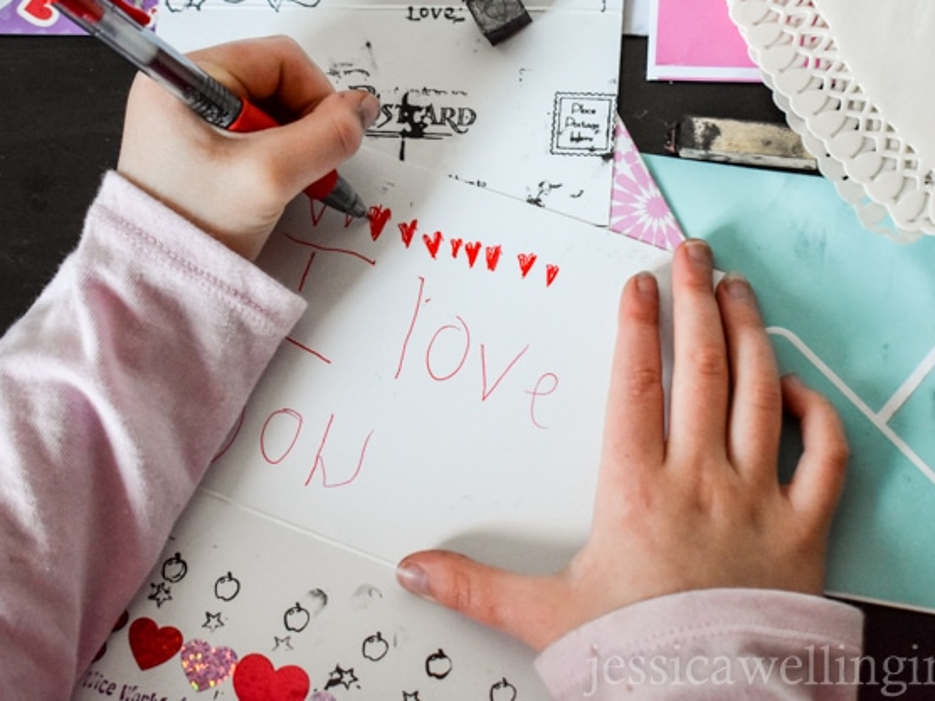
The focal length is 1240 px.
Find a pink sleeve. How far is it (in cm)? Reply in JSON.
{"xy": [712, 651], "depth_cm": 37.9}
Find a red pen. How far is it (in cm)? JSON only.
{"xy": [137, 41], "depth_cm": 35.4}
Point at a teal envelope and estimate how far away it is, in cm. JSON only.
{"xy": [902, 370], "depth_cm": 42.3}
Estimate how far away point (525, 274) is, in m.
0.430
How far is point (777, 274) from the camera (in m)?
0.429
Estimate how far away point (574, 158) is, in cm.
43.7
